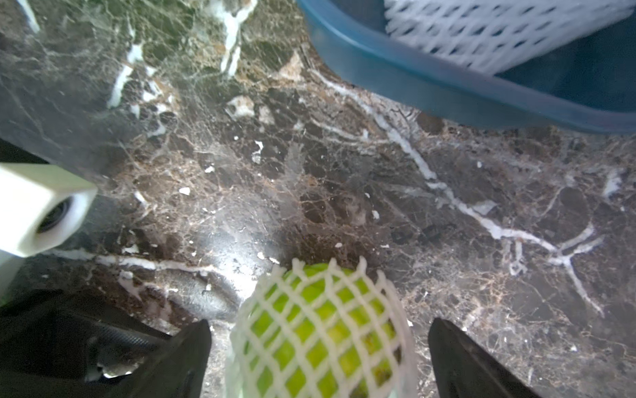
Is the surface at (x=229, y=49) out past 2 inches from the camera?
Yes
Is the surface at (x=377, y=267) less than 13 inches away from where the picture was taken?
Yes
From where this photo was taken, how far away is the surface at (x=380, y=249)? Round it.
6 inches
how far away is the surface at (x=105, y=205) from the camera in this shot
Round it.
6 inches
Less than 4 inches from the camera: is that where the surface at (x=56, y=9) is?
No
